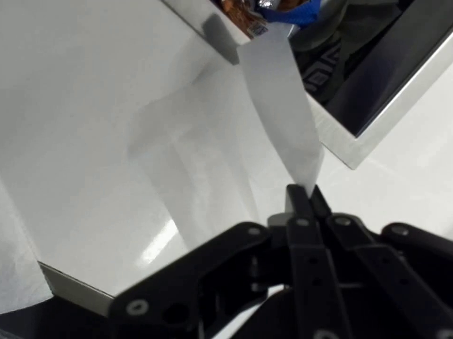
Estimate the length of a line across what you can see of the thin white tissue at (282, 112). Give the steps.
Actual span ~ 8.0 cm
Opposite edges: (262, 35), (302, 185)
Span in the image = sqrt((302 - 262)**2 + (185 - 35)**2) = 155 px
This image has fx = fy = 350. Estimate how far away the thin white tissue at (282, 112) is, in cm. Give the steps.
Distance = focal length * actual span / span in the image = 350 * 8.0 / 155 = 18.1 cm
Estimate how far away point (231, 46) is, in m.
0.208
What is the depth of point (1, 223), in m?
0.219
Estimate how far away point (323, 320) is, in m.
0.073
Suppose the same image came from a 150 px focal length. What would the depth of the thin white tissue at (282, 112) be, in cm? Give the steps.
Distance = focal length * actual span / span in the image = 150 * 8.0 / 155 = 7.7 cm
